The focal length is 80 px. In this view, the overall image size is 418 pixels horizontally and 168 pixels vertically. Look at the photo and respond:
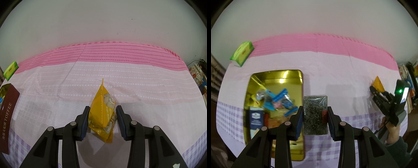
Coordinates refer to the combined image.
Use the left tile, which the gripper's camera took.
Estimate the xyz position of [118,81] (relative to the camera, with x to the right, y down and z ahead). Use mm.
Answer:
(31, -12, 154)

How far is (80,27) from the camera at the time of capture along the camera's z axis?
239 millimetres

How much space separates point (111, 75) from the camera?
0.16 meters

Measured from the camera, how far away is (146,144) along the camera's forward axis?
0.258 feet

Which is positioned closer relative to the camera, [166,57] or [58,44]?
[166,57]

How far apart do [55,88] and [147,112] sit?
18.1cm

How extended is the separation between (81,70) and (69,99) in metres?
0.08

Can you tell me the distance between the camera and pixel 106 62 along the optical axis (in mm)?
196

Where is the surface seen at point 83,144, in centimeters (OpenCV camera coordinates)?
(-2.6, 8.0, 8.6)

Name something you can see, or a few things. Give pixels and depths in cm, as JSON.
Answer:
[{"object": "pink tablecloth", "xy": [129, 80], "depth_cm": 15.6}, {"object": "yellow pouch", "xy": [102, 113], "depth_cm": 7.7}]

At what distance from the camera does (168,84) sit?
0.486ft

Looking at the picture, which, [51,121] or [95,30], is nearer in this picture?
[51,121]

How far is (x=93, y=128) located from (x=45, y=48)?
432 millimetres

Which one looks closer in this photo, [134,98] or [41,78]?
[134,98]

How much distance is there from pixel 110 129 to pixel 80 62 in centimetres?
18.1

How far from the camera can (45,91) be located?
0.14 metres

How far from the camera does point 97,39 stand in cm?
28.1

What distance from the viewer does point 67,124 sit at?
68 mm
